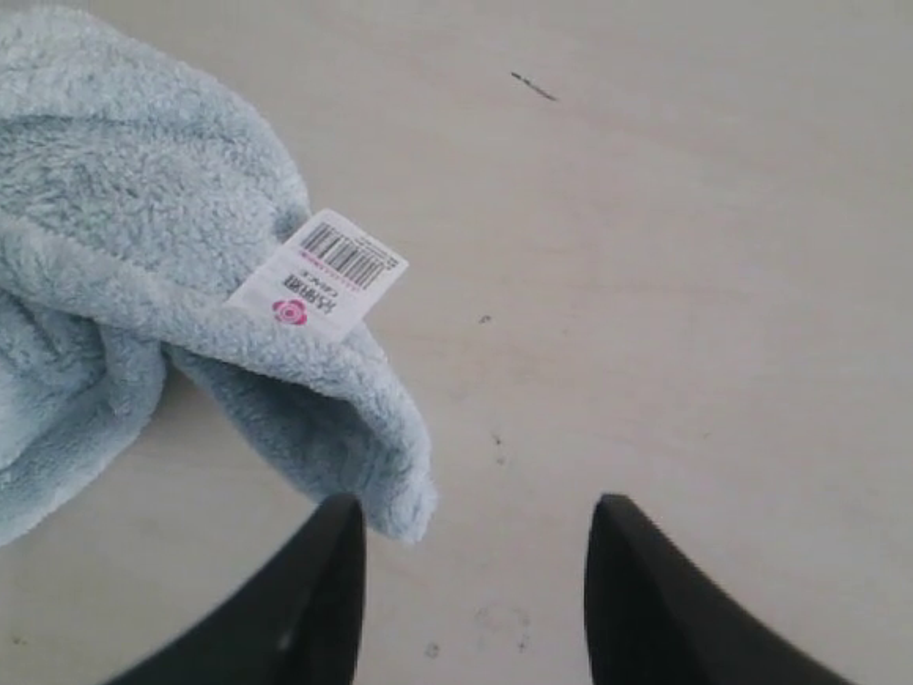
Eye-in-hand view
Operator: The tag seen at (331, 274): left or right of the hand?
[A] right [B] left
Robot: B
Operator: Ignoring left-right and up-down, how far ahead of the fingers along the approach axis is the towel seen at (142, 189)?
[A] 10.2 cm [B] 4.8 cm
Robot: A
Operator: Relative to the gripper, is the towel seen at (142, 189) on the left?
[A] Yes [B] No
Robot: A
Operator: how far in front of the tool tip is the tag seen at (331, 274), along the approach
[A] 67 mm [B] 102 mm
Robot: B
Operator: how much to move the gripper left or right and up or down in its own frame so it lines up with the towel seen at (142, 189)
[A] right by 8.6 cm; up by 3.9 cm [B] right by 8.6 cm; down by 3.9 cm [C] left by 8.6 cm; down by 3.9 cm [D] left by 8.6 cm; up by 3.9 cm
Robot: D
